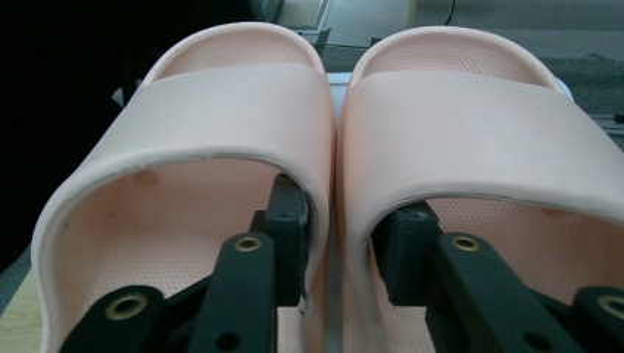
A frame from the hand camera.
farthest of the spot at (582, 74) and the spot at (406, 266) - The spot at (582, 74)
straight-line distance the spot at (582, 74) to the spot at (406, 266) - 1610 millimeters
